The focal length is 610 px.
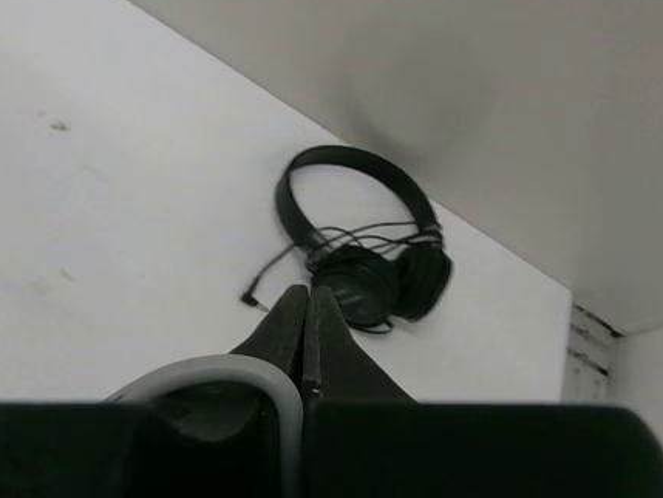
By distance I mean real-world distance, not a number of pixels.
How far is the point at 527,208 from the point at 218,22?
0.33 metres

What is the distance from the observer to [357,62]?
0.50 meters

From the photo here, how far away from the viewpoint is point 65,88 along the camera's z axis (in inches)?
18.52

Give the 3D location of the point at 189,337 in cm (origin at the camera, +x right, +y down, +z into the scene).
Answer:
(-10.5, 6.5, 45.2)

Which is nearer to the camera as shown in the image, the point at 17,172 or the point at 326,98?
the point at 17,172

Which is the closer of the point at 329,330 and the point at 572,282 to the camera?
the point at 329,330

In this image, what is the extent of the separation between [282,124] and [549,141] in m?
0.24

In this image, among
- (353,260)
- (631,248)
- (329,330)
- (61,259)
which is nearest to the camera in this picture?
(329,330)

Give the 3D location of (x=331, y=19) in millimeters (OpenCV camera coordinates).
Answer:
(0, -180, 469)

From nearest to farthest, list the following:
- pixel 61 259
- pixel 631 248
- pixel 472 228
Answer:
pixel 61 259
pixel 631 248
pixel 472 228

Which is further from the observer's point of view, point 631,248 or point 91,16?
point 631,248

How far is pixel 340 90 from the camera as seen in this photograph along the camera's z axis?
530 mm

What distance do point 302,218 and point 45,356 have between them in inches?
8.17

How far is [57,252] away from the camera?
42.7 centimetres

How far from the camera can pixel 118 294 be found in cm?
43.8

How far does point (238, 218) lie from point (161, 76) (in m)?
0.14

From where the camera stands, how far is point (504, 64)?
45.1cm

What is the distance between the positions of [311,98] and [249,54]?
6.7cm

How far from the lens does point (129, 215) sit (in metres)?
0.46

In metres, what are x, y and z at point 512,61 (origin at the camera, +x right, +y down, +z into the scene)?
(0.135, -0.140, 0.446)

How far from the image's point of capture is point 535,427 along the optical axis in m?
0.03

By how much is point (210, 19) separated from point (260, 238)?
193mm

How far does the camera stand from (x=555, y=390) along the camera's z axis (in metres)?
0.61
